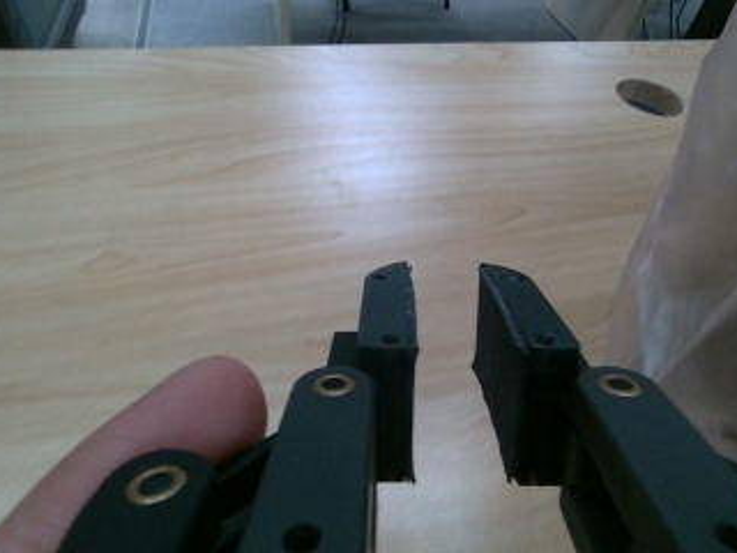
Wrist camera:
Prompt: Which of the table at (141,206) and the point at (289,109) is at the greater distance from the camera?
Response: the point at (289,109)

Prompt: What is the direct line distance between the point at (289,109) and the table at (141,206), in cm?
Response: approximately 10.8 cm

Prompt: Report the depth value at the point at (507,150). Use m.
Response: approximately 0.293 m

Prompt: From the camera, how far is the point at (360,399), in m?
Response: approximately 0.066 m

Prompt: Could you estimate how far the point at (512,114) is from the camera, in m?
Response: approximately 0.320 m

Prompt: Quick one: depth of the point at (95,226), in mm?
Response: approximately 233 mm

